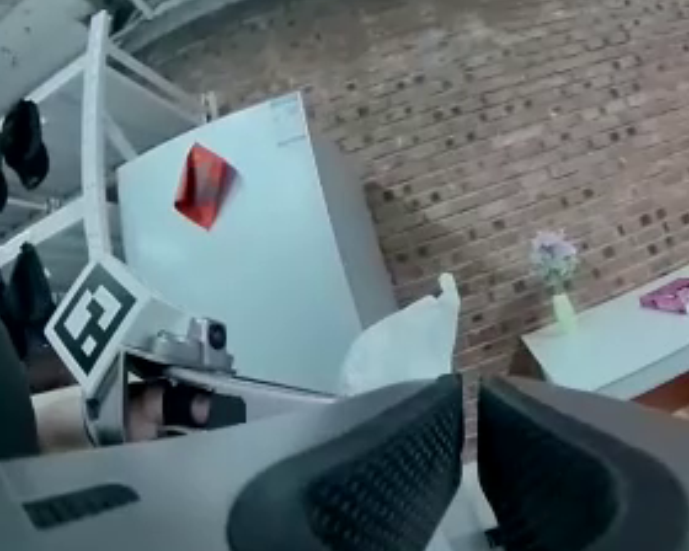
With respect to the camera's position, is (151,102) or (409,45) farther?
(409,45)

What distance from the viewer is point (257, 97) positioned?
61.61 inches

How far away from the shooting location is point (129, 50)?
1810 mm

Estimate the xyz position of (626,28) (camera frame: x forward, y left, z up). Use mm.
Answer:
(1072, -1211, 1077)

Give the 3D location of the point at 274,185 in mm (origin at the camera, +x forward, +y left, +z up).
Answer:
(833, 160, 193)

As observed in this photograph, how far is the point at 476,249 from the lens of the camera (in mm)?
1325

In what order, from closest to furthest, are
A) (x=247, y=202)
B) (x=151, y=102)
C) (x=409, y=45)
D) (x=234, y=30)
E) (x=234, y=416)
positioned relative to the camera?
(x=234, y=416) < (x=247, y=202) < (x=151, y=102) < (x=409, y=45) < (x=234, y=30)

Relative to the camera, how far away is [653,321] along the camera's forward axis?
792 mm

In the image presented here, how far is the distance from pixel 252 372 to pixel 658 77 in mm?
1850

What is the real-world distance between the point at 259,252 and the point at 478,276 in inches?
32.72

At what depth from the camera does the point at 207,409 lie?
218mm

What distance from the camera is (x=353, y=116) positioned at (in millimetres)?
1440

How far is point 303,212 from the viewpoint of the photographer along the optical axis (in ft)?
2.681

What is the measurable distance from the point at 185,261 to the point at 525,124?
1.249 meters

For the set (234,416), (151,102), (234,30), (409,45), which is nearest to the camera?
(234,416)

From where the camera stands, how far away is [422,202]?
1.375m

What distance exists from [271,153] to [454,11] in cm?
116.0

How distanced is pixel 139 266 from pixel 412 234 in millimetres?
895

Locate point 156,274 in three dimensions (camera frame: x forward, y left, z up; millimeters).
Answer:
(931, 458, -11)

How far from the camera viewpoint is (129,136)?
1334mm

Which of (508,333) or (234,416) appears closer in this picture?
(234,416)

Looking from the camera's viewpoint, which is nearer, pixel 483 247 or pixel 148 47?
pixel 483 247

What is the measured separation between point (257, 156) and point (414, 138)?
0.754 meters
